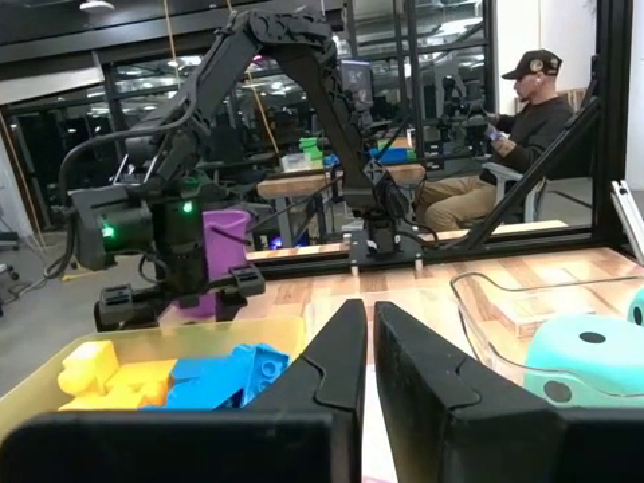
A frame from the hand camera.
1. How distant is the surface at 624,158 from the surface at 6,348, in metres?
About 3.394 m, straight-line.
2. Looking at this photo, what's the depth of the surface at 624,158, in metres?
Estimated at 0.672 m.
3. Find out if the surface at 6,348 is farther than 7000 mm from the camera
No.
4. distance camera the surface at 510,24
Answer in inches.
The camera is 164.1 in from the surface at 510,24.
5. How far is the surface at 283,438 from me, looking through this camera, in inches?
It's roughly 1.4 in from the lens.
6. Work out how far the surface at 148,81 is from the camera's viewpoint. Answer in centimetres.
It's roughly 475.1 cm from the lens.
